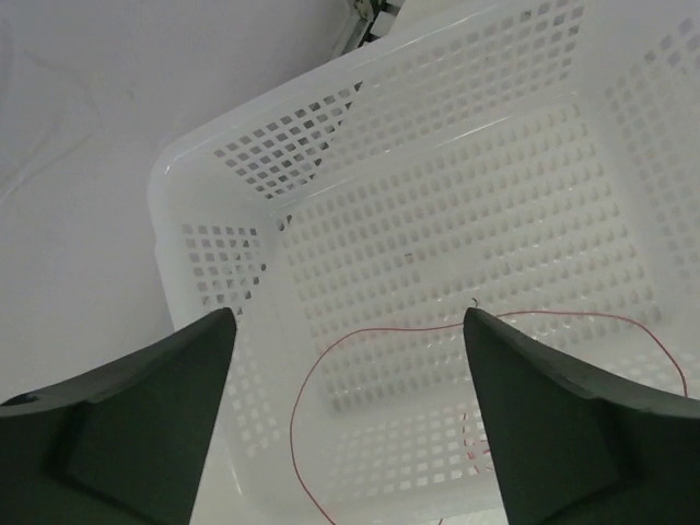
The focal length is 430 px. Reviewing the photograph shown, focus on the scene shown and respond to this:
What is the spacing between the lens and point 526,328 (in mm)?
323

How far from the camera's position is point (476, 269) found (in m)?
0.333

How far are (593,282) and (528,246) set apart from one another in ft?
0.171

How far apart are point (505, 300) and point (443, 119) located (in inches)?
5.79

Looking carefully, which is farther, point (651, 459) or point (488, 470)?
point (488, 470)

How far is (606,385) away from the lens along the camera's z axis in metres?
0.081

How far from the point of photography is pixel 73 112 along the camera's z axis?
22.5cm

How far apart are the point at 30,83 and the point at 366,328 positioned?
10.29 inches

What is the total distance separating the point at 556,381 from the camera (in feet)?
0.276

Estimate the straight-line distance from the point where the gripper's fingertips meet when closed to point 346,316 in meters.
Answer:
0.208

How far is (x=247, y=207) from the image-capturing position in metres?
0.347

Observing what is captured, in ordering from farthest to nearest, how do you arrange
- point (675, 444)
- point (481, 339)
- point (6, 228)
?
1. point (6, 228)
2. point (481, 339)
3. point (675, 444)

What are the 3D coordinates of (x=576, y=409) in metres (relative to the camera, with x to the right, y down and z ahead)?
(0.040, 0.025, 0.076)

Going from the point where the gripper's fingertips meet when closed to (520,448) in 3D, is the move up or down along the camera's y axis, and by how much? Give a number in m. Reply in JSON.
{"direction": "down", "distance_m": 0.026}

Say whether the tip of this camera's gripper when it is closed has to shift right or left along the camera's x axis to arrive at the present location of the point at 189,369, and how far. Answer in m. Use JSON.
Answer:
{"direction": "left", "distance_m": 0.040}

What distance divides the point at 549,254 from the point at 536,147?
82mm

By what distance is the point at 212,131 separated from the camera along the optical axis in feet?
0.913

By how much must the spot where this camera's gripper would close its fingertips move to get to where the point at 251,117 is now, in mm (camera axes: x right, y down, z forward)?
(-63, -114, 123)

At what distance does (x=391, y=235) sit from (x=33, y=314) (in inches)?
9.90

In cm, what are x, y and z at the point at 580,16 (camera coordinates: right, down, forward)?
(14.3, -15.8, 26.6)

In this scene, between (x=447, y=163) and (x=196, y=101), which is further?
(x=447, y=163)

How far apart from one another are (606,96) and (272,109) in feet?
0.763

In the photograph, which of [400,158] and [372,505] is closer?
[372,505]

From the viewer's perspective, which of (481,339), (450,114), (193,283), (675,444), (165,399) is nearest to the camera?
(675,444)

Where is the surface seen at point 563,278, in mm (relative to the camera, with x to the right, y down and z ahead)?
(157, 7, 317)

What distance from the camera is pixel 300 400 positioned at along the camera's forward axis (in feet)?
1.138

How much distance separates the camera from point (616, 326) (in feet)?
1.010
